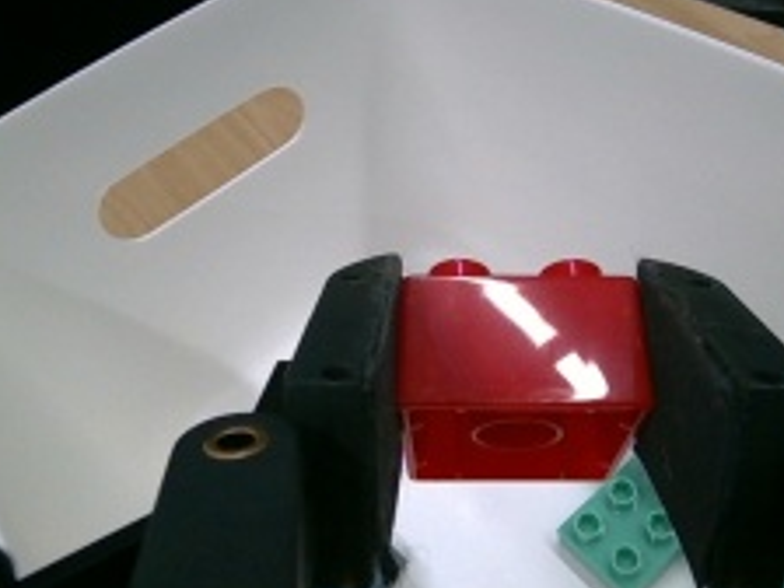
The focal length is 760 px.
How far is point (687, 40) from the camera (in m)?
0.186
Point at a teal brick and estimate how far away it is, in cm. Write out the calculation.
Pixel: (617, 530)
Edges: (592, 496), (666, 570)
Span in the image = sqrt((666 - 592)^2 + (570 - 496)^2) = 105 px
Real span ≈ 3.3 cm
Distance from the camera = focal length * real span / span in the image = 760 * 3.3 / 105 = 23.9 cm
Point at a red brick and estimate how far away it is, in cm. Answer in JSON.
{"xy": [523, 372], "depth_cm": 9.8}
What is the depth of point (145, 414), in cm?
28.3
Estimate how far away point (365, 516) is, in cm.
7.8
